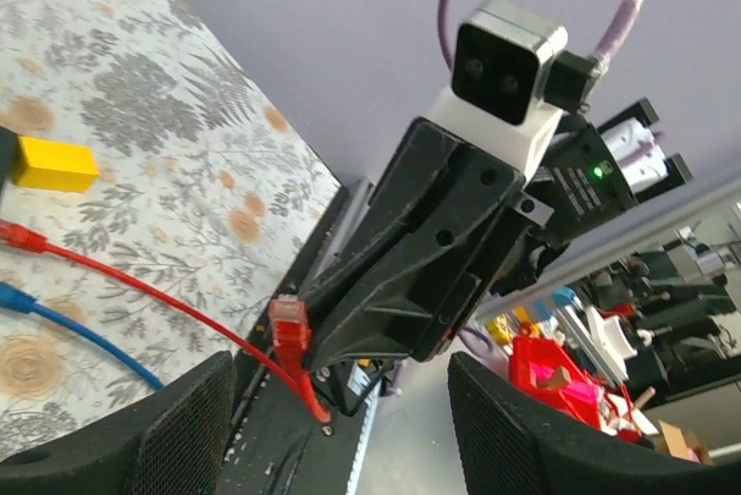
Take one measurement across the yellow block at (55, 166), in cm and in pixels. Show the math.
True size ≈ 3.3 cm
Edges: (52, 188), (60, 143)
Apparent size = √((60 − 52)² + (188 − 143)²) = 46 px
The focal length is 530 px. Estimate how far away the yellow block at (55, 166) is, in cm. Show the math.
Depth = focal length × true size ÷ apparent size = 530 × 3.3 ÷ 46 = 38.0 cm
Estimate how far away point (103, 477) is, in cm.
7.0
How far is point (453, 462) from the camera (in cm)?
62.2
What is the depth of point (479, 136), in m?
0.248
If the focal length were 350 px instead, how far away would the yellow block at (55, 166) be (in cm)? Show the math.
Depth = focal length × true size ÷ apparent size = 350 × 3.3 ÷ 46 = 25.1 cm
